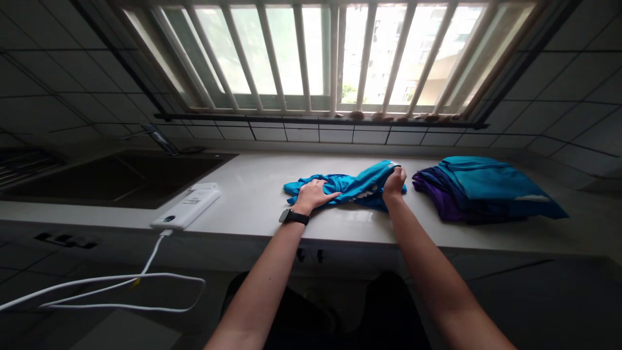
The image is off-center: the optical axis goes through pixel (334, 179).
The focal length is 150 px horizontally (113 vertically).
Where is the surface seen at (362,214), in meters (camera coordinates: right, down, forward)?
(0.075, 0.123, 0.406)

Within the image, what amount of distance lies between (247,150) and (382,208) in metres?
0.714

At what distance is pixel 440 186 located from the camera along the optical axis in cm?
42.5

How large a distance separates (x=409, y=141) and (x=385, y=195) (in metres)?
0.456

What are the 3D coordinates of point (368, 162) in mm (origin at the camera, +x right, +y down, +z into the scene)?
(159, -104, 699)

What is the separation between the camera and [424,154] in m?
0.758

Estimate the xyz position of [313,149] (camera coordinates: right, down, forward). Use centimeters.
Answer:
(-9.8, -19.7, 74.2)

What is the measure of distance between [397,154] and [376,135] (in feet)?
0.660

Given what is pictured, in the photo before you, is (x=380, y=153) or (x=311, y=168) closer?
(x=311, y=168)

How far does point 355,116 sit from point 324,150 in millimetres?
240

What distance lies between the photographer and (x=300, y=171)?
59.2 cm

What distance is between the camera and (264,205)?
0.422 metres

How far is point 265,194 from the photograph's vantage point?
1.495 feet

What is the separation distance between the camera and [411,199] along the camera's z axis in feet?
1.480

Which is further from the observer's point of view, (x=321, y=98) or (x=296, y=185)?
(x=321, y=98)

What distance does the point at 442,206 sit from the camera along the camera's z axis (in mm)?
392

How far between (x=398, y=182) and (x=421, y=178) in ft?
0.547

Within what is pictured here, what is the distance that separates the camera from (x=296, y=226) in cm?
31.4

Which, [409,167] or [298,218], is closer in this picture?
[298,218]

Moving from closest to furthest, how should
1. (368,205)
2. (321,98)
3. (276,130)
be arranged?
(368,205) → (321,98) → (276,130)

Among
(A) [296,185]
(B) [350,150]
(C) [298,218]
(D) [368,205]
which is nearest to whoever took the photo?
(C) [298,218]

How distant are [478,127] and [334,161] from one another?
1.943ft

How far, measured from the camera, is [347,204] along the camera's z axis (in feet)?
1.384
